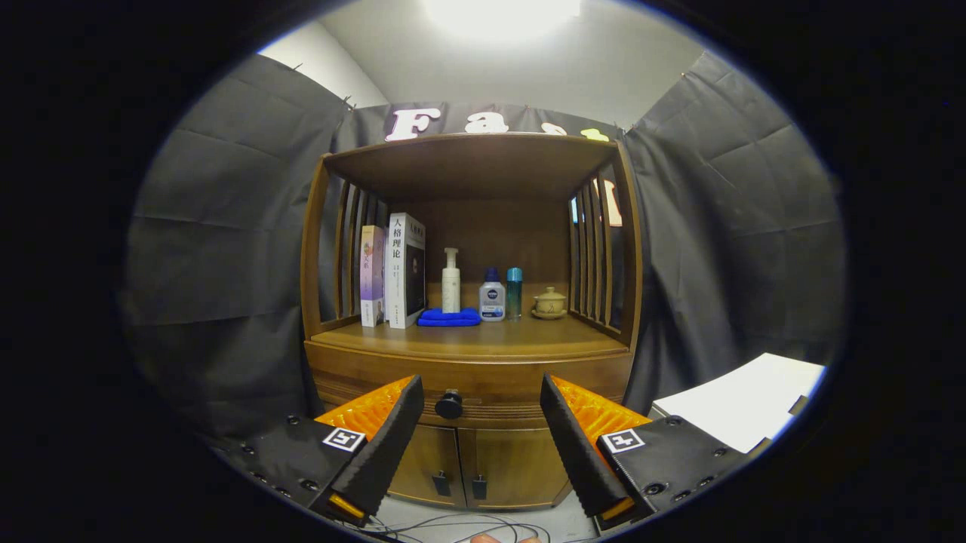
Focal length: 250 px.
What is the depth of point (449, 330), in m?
0.47
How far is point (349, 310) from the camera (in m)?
0.49
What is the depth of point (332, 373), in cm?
32.7
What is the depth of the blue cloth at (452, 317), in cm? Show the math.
Real size ≈ 12.8 cm
Edges: (419, 317), (479, 317)
Size in the image = 479 - 419 = 60 px
Depth = focal length × real size / size in the image = 250 × 12.8 / 60 = 53.3 cm
